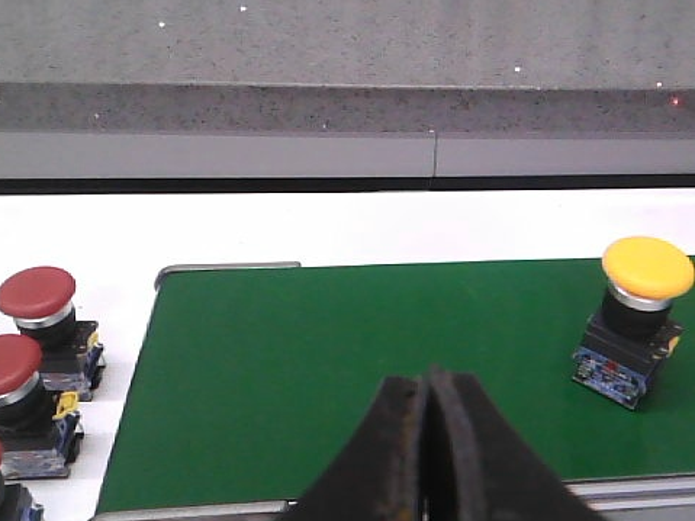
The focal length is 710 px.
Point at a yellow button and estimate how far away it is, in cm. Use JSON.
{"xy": [646, 267], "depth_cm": 30.1}
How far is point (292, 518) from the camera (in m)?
0.07
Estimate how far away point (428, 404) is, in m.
0.12
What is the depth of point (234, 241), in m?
0.53
